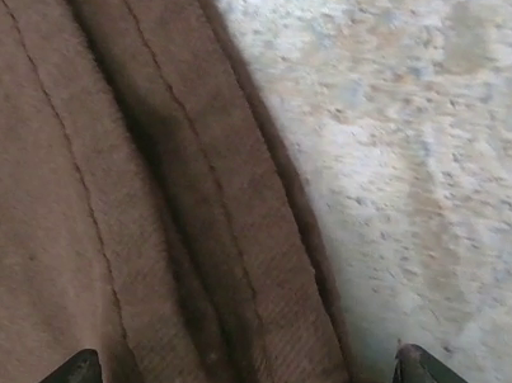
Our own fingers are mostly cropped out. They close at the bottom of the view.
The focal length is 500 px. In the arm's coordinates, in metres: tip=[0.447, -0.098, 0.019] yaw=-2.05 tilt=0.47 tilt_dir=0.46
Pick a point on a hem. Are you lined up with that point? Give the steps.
Hem: pixel (247, 268)
Spot straight below the gripper: (248, 375)
Error right in the image ~ -0.002 m
Error up in the image ~ 0.021 m
Image right, in the arm's axes = (cos(yaw), sin(yaw)) = (cos(-2.05), sin(-2.05)) = (-0.461, -0.887)
Image up, in the arm's axes = (-sin(yaw), cos(yaw)) = (0.887, -0.461)
Move = error right * image right + error up * image up = -0.002 * (-0.461, -0.887) + 0.021 * (0.887, -0.461) = (0.020, -0.008) m
Goal = tip + move = (0.447, -0.098) + (0.020, -0.008) = (0.467, -0.106) m
Distance to move = sqrt(0.020**2 + (-0.008)**2) = 0.022 m
Lined up (within 0.02 m)? 0.022 >= 0.02, so no
